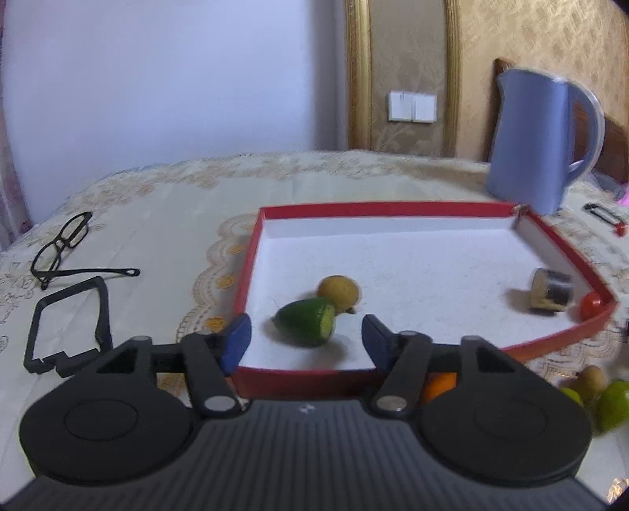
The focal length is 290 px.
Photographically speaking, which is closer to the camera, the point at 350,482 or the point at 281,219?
the point at 350,482

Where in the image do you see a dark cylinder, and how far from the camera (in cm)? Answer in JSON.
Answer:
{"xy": [551, 291], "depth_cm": 17.0}

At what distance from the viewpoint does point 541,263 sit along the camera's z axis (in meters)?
0.241

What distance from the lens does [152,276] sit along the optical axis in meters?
0.248

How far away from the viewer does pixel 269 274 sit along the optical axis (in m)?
0.245

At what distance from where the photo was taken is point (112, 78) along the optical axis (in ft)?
2.098

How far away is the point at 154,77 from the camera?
67.9 centimetres

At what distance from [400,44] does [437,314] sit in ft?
2.755

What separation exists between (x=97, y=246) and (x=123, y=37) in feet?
2.493

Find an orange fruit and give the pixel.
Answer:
[440, 385]

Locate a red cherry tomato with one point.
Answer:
(590, 305)

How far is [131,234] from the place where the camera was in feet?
1.065

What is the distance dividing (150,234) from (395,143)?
0.769 meters

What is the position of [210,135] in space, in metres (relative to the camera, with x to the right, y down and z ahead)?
(-0.288, -0.340, 0.808)

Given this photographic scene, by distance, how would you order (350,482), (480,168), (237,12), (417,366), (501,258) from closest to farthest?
1. (350,482)
2. (417,366)
3. (501,258)
4. (480,168)
5. (237,12)

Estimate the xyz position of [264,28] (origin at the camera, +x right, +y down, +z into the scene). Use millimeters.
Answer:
(-122, -646, 679)

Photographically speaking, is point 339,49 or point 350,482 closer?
point 350,482

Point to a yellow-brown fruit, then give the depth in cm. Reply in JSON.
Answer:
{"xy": [339, 292], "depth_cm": 19.0}

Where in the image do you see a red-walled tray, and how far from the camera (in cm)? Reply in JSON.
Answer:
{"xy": [385, 208], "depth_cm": 28.8}

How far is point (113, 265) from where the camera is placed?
264mm

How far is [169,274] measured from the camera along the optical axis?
0.826ft

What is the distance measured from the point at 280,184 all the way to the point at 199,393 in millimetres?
393
